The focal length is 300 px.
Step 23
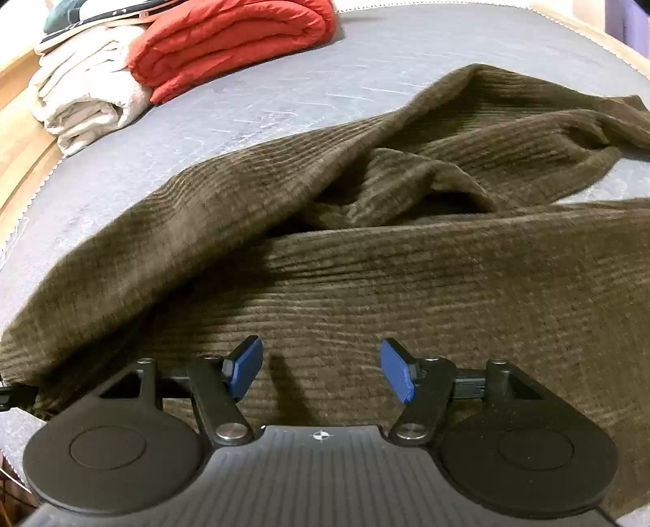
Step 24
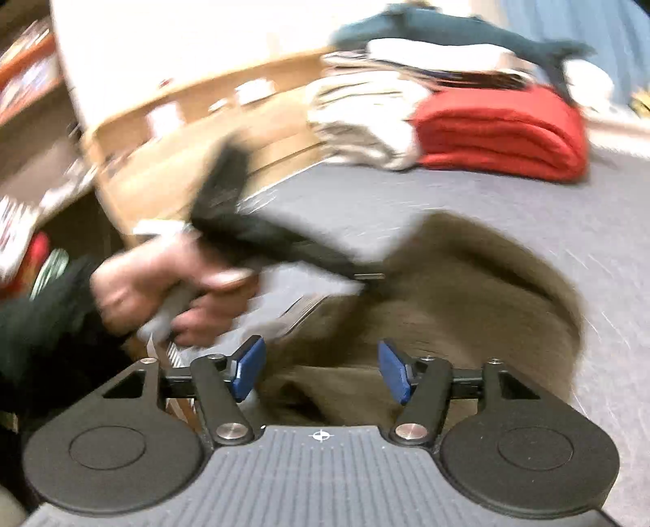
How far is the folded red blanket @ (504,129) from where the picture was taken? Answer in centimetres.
64.5 cm
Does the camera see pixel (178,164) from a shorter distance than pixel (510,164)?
no
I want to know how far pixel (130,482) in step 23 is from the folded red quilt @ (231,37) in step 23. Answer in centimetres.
84.5 cm
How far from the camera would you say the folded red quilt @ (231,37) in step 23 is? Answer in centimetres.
56.1 cm
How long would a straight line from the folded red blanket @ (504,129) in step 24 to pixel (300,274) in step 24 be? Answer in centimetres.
66.3 cm
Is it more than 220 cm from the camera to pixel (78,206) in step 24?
no
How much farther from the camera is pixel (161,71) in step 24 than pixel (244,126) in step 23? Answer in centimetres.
61.2 cm
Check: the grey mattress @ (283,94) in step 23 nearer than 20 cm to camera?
no
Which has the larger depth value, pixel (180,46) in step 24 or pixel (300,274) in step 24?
pixel (180,46) in step 24
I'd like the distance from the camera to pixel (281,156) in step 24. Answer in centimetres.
131.7 cm
